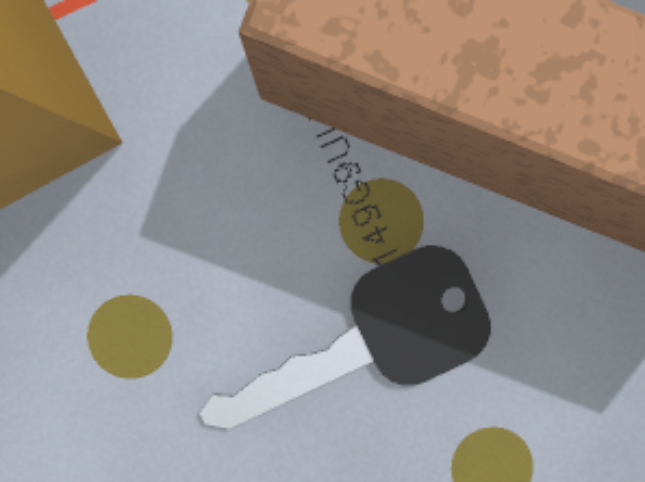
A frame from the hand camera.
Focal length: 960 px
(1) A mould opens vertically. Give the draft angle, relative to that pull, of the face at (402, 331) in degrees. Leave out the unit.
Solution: 90
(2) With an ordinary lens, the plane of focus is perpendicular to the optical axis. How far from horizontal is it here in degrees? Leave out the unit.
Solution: 2
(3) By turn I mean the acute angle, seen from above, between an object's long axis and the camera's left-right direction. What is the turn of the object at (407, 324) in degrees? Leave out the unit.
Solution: 25
